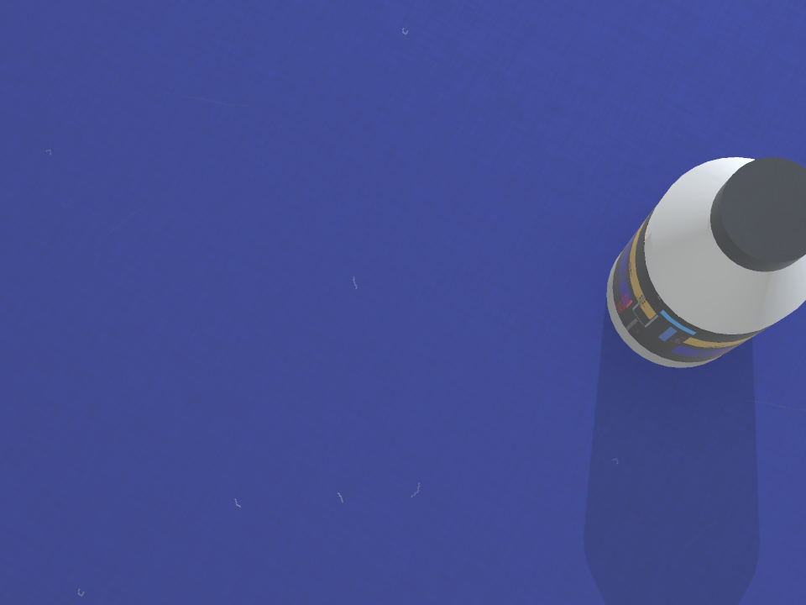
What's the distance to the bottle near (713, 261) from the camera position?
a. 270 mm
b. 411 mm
b
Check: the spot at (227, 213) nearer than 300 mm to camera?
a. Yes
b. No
b
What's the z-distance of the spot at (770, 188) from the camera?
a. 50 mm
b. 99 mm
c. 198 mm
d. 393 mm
d
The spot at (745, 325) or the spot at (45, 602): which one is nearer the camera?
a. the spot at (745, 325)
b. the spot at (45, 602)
a
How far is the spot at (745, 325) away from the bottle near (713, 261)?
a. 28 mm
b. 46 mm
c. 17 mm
a
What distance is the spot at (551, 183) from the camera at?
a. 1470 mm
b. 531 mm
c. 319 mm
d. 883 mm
b
